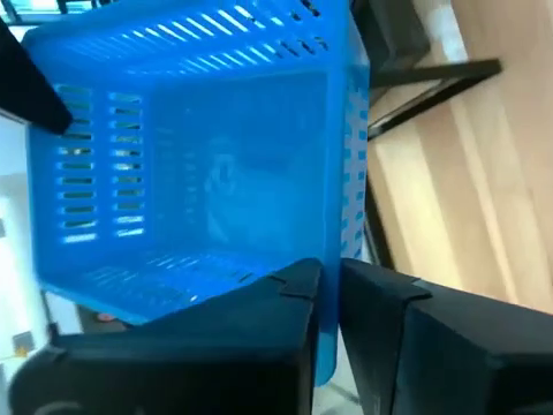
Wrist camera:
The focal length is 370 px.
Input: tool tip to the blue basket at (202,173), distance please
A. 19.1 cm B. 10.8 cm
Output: B. 10.8 cm
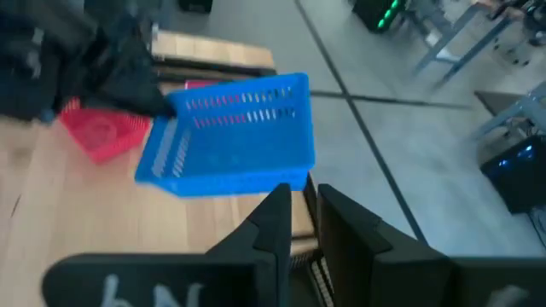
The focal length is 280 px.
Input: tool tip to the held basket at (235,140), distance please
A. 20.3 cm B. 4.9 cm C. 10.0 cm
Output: A. 20.3 cm
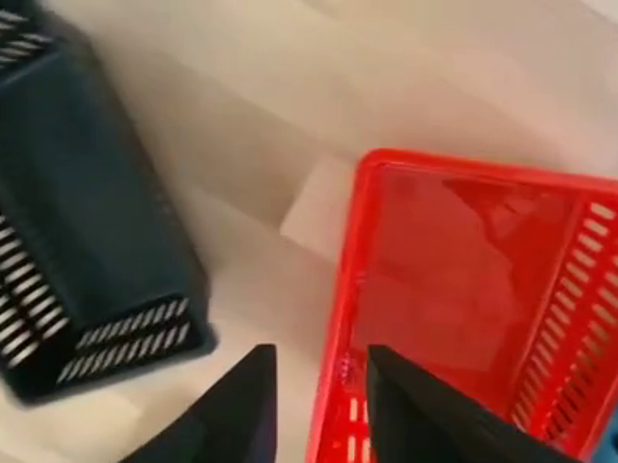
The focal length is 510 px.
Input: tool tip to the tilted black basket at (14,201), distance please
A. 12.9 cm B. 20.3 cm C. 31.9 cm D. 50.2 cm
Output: B. 20.3 cm
